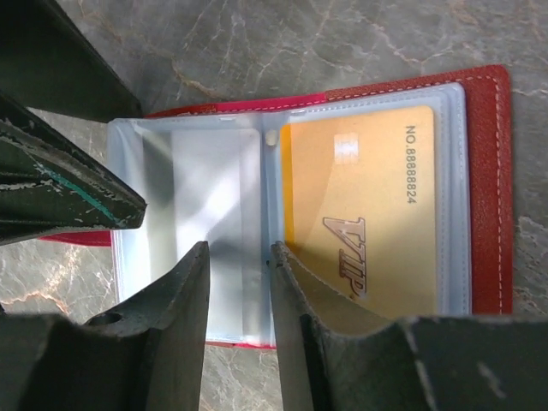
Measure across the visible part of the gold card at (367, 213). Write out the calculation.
Real span: about 5.2 cm
Edge pixels: (284, 217), (434, 211)
Apparent span = sqrt((434 - 284)^2 + (217 - 211)^2) = 150 px
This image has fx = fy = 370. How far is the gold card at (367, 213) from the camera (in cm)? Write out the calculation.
Distance from the camera = focal length * real span / apparent span = 370 * 5.2 / 150 = 12.8 cm
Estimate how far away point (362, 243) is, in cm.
12.9
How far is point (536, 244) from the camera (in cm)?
11.7
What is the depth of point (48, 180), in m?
0.11
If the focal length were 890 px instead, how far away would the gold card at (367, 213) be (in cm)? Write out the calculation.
Distance from the camera = focal length * real span / apparent span = 890 * 5.2 / 150 = 30.9 cm
